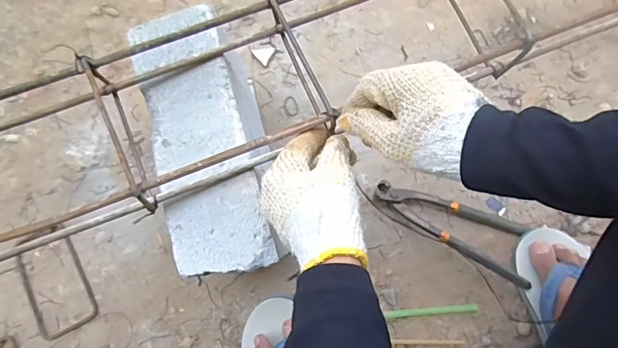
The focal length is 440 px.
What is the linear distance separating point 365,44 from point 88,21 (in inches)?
17.40

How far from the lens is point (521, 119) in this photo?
293mm

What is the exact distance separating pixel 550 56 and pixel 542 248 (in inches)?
12.13

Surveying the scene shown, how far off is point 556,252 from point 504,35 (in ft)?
1.16

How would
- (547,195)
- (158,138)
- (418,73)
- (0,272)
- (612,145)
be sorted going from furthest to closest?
(0,272) > (158,138) > (418,73) > (547,195) > (612,145)

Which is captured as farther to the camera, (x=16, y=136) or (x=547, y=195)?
(x=16, y=136)

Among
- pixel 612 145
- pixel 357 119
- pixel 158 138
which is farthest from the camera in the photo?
pixel 158 138

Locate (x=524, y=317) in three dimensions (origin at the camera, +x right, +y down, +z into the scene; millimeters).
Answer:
(276, 184, 570)

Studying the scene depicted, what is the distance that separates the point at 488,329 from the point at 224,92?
44.2 cm

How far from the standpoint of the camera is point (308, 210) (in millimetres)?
325

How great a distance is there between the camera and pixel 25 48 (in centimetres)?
69.7

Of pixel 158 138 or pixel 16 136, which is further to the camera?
pixel 16 136

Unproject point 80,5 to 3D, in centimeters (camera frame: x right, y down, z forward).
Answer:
(-36.7, -27.0, 71.5)

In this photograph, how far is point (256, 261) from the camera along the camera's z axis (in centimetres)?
42.8

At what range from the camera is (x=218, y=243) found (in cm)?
43.1

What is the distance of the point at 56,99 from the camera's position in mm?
680

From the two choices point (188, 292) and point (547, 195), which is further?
point (188, 292)

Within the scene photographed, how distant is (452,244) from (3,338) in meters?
0.59

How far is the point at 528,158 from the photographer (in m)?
0.28

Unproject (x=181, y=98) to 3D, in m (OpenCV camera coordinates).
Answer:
(-0.132, -0.078, 0.460)

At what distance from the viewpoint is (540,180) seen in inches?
10.92

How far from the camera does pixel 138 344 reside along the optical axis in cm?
57.3

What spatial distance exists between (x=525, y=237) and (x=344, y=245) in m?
0.38
